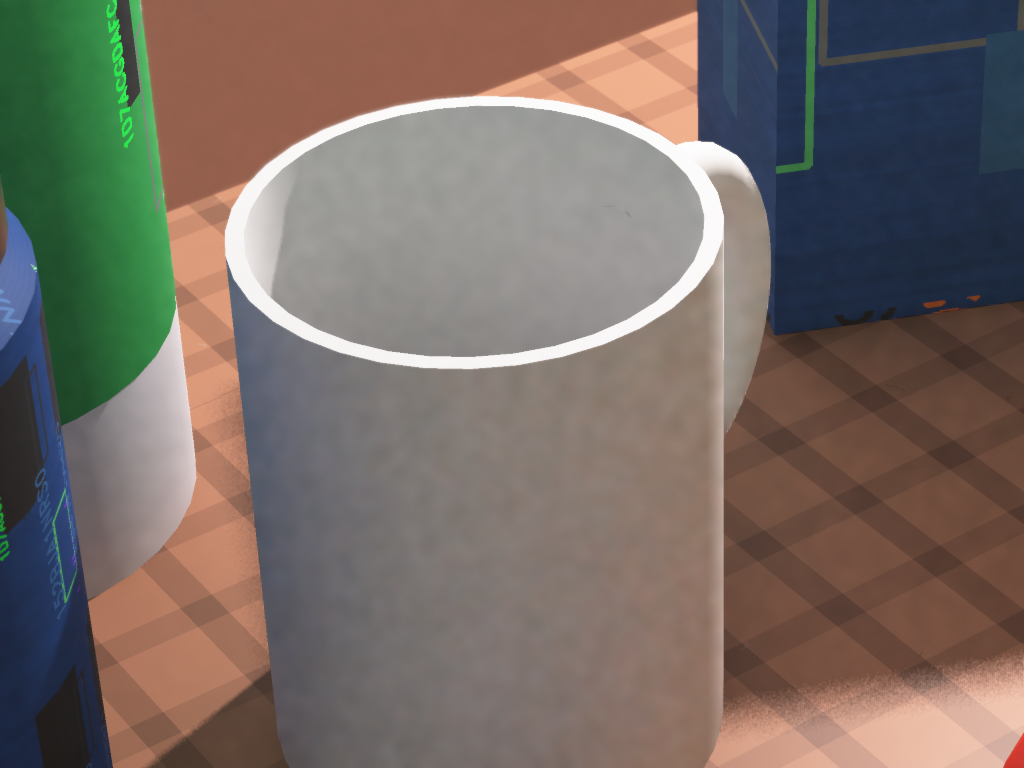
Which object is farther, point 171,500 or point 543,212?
point 171,500

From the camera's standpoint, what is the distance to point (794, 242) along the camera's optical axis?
63.2 centimetres

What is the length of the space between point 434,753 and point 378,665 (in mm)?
19

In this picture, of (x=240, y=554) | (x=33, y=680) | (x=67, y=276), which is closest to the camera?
(x=33, y=680)

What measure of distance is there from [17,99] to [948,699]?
190 millimetres

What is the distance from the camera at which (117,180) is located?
1.806 feet

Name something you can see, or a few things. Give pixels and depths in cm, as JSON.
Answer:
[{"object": "mug", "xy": [495, 480], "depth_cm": 47.9}]

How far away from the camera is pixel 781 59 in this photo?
1.991ft

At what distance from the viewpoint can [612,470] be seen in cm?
48.5

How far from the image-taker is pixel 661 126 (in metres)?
0.713

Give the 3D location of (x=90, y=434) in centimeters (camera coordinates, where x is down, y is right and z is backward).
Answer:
(0.9, -7.5, -56.7)

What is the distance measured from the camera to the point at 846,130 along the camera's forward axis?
619mm

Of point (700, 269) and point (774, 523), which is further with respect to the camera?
point (774, 523)

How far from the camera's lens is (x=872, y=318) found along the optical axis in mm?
646

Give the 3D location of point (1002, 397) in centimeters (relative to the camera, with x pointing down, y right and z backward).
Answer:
(0.3, 9.7, -62.5)

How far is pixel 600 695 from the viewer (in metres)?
0.510

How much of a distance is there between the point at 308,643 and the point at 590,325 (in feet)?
0.254

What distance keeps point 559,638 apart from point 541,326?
7.3 centimetres
